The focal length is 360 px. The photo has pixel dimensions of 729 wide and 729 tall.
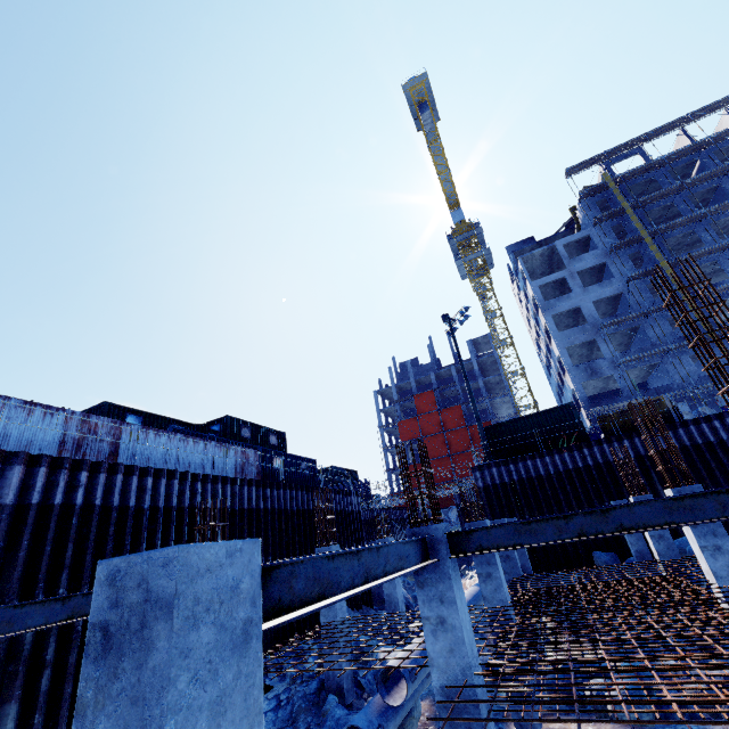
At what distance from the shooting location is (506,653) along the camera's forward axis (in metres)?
5.78

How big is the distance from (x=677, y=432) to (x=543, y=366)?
37.7 meters

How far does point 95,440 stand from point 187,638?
14.5 m

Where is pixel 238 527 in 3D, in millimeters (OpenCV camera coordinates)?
(-5110, 6635, 14797)

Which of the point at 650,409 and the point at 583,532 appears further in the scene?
the point at 650,409

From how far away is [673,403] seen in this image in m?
20.7

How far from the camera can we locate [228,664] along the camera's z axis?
72.1 inches

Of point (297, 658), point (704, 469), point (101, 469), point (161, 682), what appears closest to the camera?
point (161, 682)

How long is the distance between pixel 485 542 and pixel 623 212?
46.4 meters

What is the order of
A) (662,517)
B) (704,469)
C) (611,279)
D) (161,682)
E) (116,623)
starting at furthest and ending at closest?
1. (611,279)
2. (704,469)
3. (662,517)
4. (116,623)
5. (161,682)

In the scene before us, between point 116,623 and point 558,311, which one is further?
point 558,311

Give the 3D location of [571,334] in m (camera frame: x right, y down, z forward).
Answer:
(21.43, -3.13, 37.78)

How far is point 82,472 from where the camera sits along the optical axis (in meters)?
10.2

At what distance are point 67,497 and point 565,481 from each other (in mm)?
21935

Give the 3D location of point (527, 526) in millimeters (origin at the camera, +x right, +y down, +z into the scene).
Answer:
(2538, 2521, 5660)

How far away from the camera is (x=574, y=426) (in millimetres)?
21844

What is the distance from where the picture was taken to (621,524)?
5.19 m

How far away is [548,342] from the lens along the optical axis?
1671 inches

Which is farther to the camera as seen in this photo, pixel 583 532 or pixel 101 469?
pixel 101 469

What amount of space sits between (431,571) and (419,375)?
228 ft

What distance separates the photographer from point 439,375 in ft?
230

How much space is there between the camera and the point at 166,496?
12.4 m

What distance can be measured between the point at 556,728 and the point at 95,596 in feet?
35.9
